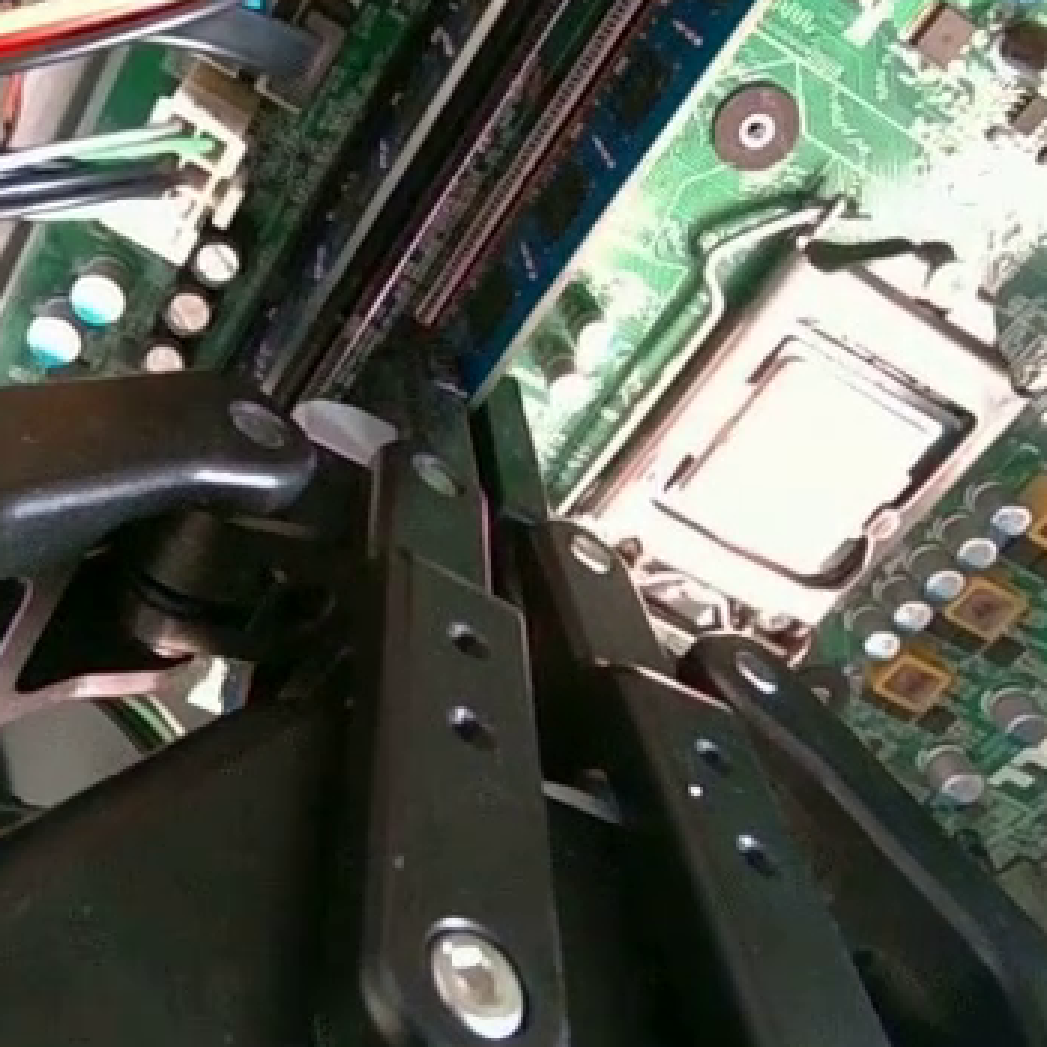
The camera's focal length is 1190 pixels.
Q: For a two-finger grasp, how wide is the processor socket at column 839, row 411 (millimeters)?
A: ~55 mm
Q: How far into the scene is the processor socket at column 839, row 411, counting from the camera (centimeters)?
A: ~18.0 cm
